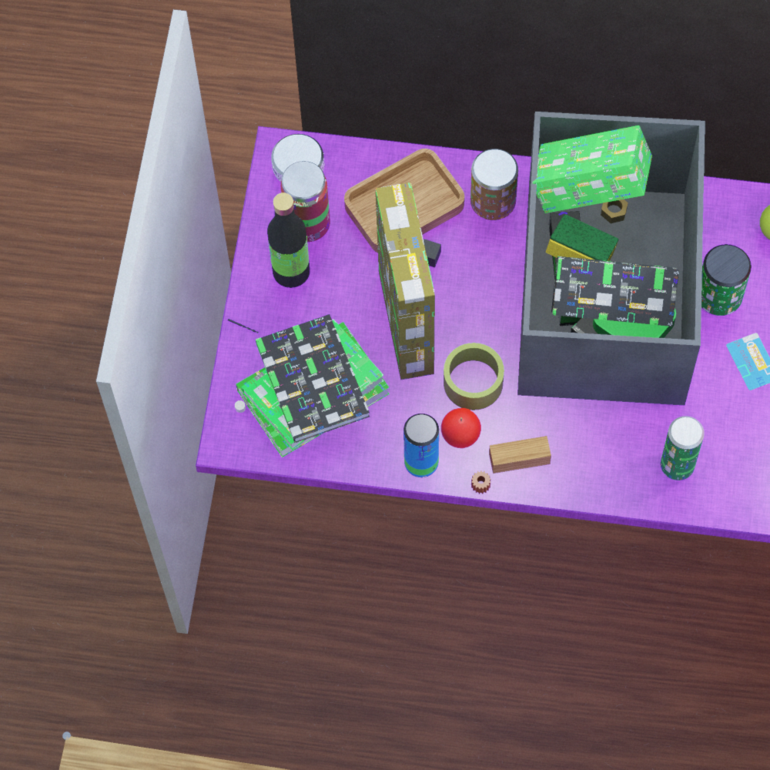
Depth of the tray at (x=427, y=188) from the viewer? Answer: about 12.2 feet
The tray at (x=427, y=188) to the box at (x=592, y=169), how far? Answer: about 1.2 feet
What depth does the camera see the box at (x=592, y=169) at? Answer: about 11.2 feet
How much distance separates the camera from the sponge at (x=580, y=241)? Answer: about 11.7 feet
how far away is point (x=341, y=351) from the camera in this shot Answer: about 11.5 feet
